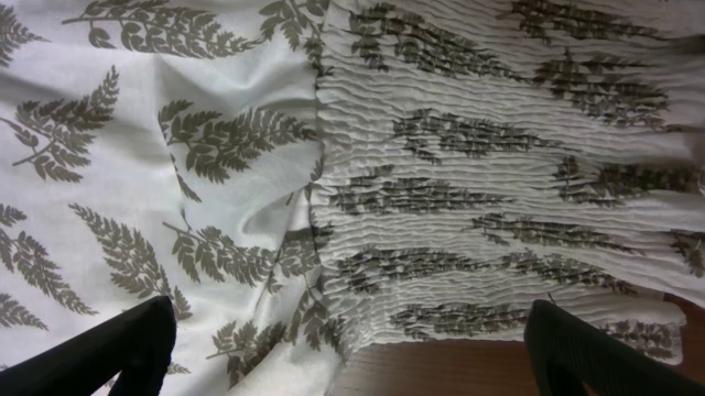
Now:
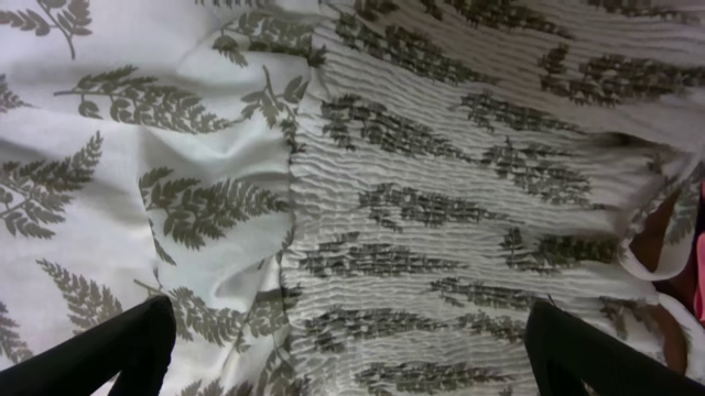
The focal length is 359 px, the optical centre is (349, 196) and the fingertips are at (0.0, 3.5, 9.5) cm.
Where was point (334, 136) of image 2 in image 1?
[364, 56]
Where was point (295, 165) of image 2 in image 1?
[322, 90]
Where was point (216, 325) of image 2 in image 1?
[246, 265]
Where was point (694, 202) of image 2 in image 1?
out of view
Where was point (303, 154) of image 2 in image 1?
[330, 77]
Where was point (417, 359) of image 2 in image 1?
[457, 300]
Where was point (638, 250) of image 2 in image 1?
out of view
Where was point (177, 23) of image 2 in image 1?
out of view
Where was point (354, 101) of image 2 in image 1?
[386, 12]
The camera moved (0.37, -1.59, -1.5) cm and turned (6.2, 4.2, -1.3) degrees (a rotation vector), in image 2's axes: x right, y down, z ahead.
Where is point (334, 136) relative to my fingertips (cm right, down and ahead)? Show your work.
Match in image 1: (364, 56)
Lens distortion: small
Without the rotation = (364, 56) rotated by (-6.2, -4.2, 1.3) degrees = (340, 99)
Parallax in y = 99 − 136 = -37 px
Pixels from centre = 99 − 196 = -97 px
Depth = (focal length × move down − pixels from centre × move ahead) ÷ parallax = (359 × (-1.59) − (-97) × (-1.5)) ÷ (-37) = (-570.81 − 145.5) ÷ (-37) = -716.31 ÷ (-37) = 19.4 cm
Right of the camera = (x − centre x) × depth ÷ focal length = (334 − 349) × 19.4 ÷ 359 = -0.8 cm
Down from the camera = (y − centre y) × depth ÷ focal length = (136 − 196) × 19.4 ÷ 359 = -3.2 cm
From the fingertips = (right, down, depth) − fingertips = (-0.8, -3.2, 19.4) − (0.0, 3.5, 9.5) = (-0.8, -6.7, 9.9) cm
Would the fingertips close on that exact spot? no
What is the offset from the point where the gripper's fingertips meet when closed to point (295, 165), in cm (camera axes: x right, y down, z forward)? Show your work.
Match in image 1: (322, 90)
Lens distortion: small
Without the rotation = (322, 90) rotated by (-6.2, -4.2, 1.3) degrees = (298, 130)
Parallax in y = 130 − 165 = -35 px
Pixels from centre = 130 − 196 = -66 px
Depth = (focal length × move down − pixels from centre × move ahead) ÷ parallax = (359 × (-1.59) − (-66) × (-1.5)) ÷ (-35) = (-570.81 − 99) ÷ (-35) = -669.81 ÷ (-35) = 19.1 cm
Right of the camera = (x − centre x) × depth ÷ focal length = (295 − 349) × 19.1 ÷ 359 = -2.9 cm
Down from the camera = (y − centre y) × depth ÷ focal length = (165 − 196) × 19.1 ÷ 359 = -1.6 cm
From the fingertips = (right, down, depth) − fingertips = (-2.9, -1.6, 19.1) − (0.0, 3.5, 9.5) = (-2.9, -5.1, 9.6) cm
Would the fingertips close on that exact spot? no
